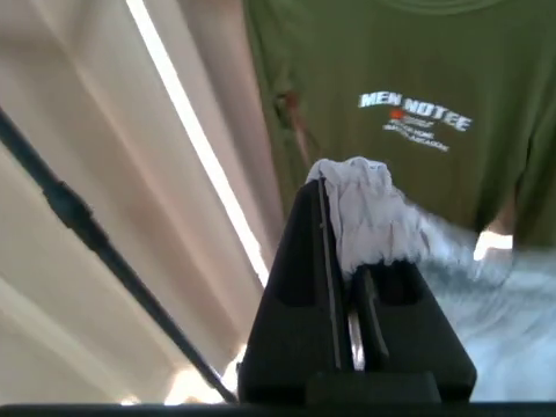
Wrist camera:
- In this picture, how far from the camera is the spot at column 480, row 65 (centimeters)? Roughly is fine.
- I'd say 38 cm.
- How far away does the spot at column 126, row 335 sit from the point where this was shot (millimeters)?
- 856 mm.
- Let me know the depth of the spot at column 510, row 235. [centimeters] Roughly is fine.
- Roughly 53 cm.
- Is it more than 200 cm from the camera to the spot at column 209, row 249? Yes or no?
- No
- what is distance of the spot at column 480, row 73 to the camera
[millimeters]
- 387 mm, roughly.
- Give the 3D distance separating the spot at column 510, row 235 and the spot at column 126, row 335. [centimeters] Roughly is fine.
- That's roughly 79 cm.
